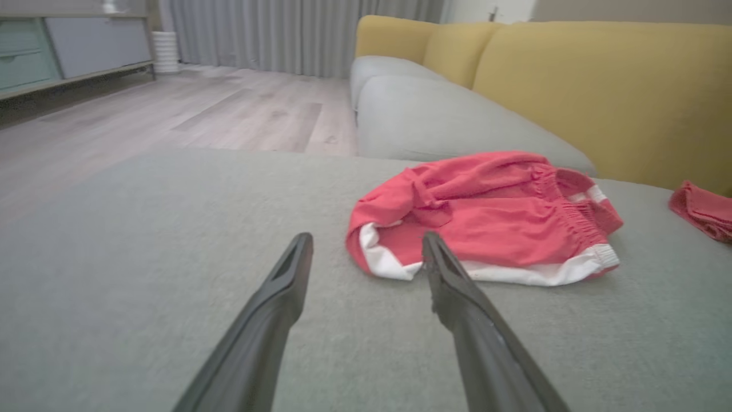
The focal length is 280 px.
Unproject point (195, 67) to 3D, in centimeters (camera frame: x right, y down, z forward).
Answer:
(-192.1, -171.0, 308.3)

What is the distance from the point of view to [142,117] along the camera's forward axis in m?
1.560

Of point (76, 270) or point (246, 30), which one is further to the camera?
point (246, 30)

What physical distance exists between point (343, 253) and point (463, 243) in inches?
4.14

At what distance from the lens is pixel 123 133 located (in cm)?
134.1

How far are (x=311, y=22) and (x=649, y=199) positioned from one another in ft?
11.814

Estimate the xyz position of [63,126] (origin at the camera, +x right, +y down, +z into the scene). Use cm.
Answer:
(-154.8, -47.3, 134.6)

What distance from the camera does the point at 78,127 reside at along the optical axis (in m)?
1.349

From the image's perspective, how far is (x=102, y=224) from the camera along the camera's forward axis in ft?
0.823

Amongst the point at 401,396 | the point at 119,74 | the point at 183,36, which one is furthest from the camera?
the point at 183,36

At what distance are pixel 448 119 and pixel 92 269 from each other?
750mm

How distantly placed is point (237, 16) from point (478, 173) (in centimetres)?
382.1

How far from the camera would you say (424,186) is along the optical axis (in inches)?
11.01

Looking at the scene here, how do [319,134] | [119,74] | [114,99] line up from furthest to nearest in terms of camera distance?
[119,74]
[114,99]
[319,134]

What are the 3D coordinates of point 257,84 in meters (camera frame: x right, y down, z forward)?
(-1.023, -1.256, 2.599)

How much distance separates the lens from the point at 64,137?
4.072 ft

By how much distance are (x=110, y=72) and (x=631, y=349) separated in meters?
2.787

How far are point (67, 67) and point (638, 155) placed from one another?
264.7 cm

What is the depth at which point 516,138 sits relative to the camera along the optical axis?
2.279 feet

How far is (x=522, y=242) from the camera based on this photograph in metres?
0.248

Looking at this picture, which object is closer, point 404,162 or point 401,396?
point 401,396

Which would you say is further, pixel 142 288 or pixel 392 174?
pixel 392 174

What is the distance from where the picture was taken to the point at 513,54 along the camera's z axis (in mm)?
1172
